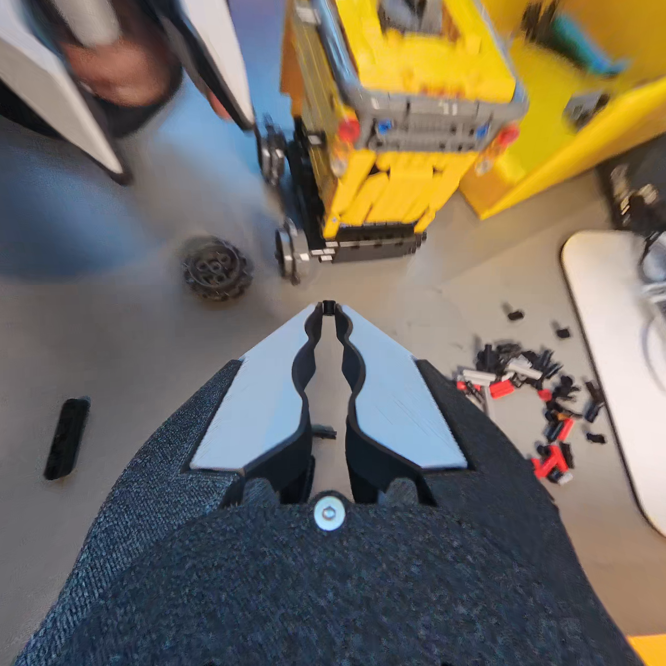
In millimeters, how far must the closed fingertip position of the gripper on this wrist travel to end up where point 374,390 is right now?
77

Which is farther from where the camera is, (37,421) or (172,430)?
(37,421)

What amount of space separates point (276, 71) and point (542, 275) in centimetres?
28.4

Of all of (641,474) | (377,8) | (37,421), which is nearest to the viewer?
(377,8)

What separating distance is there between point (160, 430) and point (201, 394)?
0.014 m

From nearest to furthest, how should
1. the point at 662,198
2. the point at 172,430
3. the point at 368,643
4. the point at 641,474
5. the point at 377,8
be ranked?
the point at 368,643 → the point at 172,430 → the point at 377,8 → the point at 641,474 → the point at 662,198

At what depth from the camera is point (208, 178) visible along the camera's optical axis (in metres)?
0.207

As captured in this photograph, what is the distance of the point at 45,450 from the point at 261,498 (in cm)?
16.9

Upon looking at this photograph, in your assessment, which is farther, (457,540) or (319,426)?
(319,426)

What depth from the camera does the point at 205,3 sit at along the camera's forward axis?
8.6 cm

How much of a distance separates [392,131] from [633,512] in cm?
27.3

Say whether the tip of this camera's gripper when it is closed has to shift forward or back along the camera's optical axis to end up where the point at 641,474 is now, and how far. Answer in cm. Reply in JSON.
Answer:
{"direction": "forward", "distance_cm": 3.4}

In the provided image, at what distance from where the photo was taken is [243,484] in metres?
0.061

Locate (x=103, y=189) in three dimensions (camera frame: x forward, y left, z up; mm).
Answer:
(194, 159, 100)

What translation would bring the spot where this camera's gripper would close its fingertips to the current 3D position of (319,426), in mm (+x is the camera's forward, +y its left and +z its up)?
(18, 8, -71)

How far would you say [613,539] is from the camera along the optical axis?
17.7 cm

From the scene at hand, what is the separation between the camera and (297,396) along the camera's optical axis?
0.081 m

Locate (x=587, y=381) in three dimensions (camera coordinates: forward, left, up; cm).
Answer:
(20.4, -18.6, -3.5)

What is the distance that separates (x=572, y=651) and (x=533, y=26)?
48.7 cm

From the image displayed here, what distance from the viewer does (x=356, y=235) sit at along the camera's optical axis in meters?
0.179

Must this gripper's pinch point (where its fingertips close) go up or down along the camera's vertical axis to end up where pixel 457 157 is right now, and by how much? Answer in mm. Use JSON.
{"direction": "up", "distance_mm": 72}

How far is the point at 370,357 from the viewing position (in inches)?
3.82

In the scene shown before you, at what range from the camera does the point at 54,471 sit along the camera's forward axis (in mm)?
141

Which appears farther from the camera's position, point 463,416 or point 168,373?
point 168,373

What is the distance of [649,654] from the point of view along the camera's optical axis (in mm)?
152

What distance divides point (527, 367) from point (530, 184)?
0.126m

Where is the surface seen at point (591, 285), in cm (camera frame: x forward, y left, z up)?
(22.2, -20.5, 3.8)
